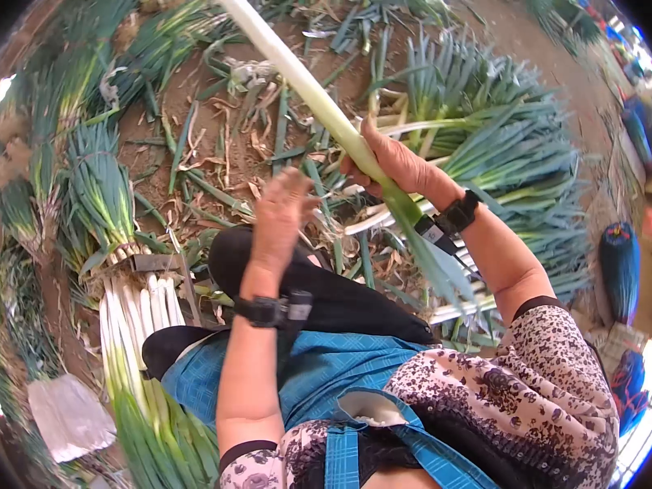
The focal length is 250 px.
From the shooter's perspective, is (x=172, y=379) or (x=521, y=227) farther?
(x=521, y=227)

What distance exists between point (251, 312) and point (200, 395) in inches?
8.98

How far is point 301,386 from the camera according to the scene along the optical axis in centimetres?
29.9

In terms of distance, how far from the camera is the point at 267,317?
11.30 inches

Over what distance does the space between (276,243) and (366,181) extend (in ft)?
0.483

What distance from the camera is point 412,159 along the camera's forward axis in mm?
296

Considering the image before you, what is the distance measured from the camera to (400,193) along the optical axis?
13.59 inches

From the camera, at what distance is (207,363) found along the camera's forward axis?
14.69 inches

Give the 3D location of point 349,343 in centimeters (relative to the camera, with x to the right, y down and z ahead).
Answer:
(3.3, 13.4, 31.9)

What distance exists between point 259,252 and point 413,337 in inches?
10.78

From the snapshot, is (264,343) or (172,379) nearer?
(264,343)

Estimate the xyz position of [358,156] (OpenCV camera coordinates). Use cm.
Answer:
(4.3, -11.6, 31.3)

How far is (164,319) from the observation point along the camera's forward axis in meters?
0.521

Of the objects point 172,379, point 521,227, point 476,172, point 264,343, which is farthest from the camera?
point 521,227

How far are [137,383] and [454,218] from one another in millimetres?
745

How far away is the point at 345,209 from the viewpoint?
80.2 centimetres

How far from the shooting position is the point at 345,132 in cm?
29.5

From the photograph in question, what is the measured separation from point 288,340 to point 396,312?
180 mm

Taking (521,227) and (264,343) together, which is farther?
(521,227)

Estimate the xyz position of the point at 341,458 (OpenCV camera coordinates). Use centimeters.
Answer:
(1.4, 18.0, 15.4)

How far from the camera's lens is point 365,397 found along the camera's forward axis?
240 millimetres

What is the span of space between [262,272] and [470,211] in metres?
0.275

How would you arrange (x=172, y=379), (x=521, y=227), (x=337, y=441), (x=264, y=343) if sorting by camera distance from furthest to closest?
(x=521, y=227) > (x=172, y=379) > (x=264, y=343) > (x=337, y=441)
